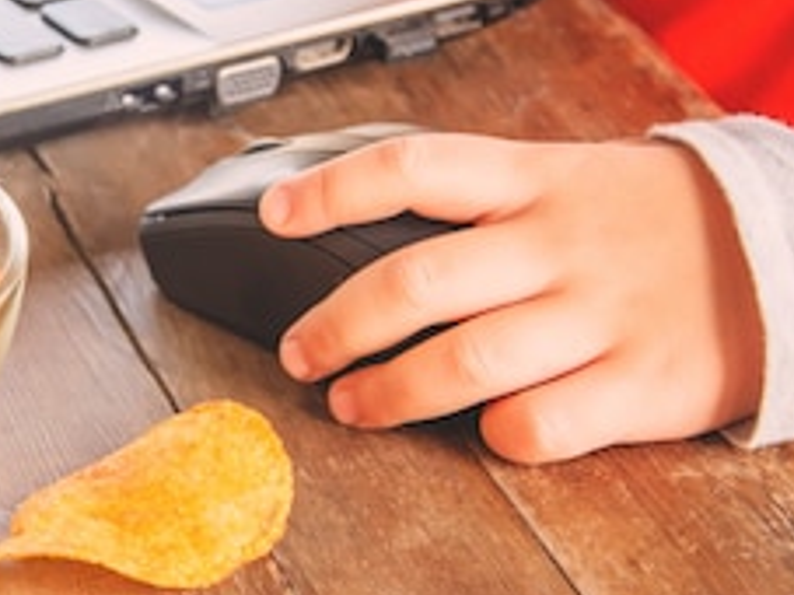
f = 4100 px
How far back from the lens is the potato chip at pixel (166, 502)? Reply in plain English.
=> It's roughly 881 mm from the lens.
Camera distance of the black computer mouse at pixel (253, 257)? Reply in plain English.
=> Somewhere near 958 mm.
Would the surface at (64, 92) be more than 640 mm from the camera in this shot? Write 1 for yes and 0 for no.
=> 1
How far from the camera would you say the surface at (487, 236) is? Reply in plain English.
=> Roughly 948 mm.
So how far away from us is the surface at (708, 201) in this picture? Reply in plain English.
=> 958 mm, roughly.
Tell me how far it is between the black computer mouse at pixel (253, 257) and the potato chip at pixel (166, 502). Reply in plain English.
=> 97 mm
